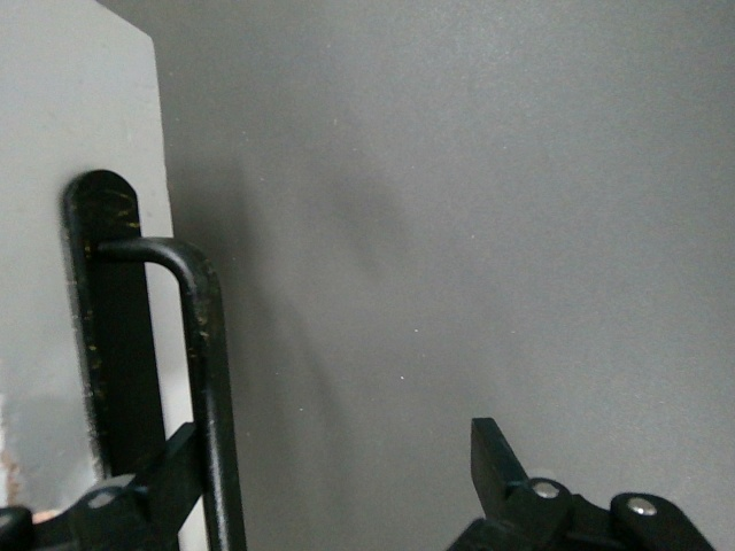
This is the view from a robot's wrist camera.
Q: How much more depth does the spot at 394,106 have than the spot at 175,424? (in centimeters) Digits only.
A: 9.9
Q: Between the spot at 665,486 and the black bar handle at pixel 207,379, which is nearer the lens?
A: black bar handle at pixel 207,379
